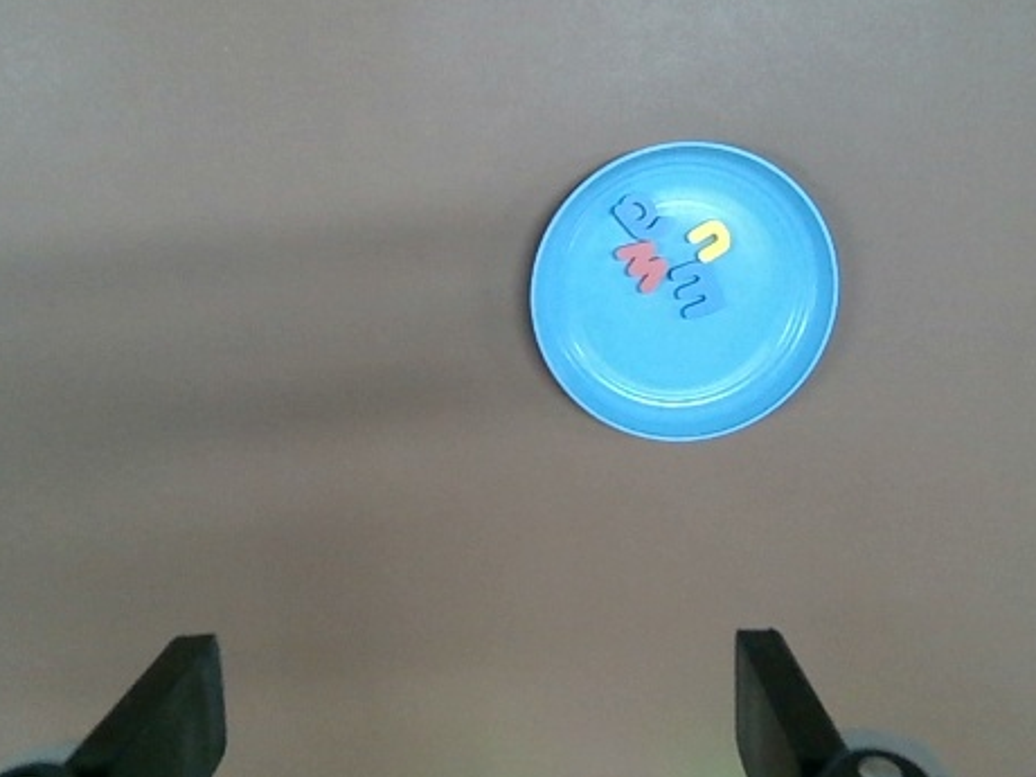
1. Measure the width of the blue plate at (685, 269) from the image.
Options: 19.6 centimetres | 9.8 centimetres | 4.9 centimetres
19.6 centimetres
